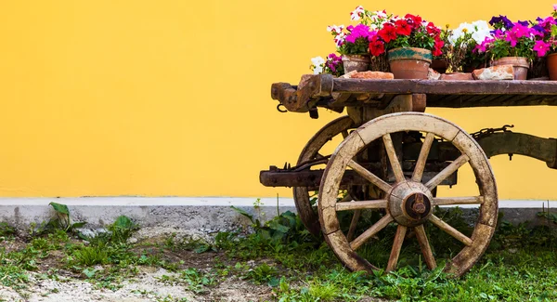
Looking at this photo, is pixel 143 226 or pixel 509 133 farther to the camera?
pixel 143 226

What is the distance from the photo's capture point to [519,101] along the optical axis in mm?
4738

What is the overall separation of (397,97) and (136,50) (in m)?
2.43

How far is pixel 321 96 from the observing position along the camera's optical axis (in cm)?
414

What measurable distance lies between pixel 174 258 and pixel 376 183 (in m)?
1.58

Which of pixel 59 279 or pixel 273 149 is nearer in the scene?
pixel 59 279

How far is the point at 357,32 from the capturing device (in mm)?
4457

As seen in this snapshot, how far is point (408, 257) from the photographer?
4.67 meters

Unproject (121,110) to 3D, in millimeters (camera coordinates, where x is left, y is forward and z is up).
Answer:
(1232, 5883, 320)

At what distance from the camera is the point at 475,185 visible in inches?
239

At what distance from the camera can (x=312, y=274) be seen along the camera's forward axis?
4.50 m

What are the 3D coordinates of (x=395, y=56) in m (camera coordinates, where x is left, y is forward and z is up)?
(-0.68, 4.35, 0.55)

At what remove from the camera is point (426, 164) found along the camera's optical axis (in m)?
4.68

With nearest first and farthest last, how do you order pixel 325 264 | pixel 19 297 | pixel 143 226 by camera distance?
pixel 19 297
pixel 325 264
pixel 143 226

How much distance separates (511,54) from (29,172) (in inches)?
144

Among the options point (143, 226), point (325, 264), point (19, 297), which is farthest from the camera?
point (143, 226)

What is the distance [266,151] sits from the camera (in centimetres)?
600

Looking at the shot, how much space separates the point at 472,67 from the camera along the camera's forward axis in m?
4.71

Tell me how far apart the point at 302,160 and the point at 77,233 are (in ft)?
5.75

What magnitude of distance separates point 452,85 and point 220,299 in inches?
68.1

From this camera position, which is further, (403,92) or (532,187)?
(532,187)

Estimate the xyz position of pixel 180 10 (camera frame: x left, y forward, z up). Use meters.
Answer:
(0.77, 5.89, 1.10)

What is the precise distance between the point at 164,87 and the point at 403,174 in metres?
2.38
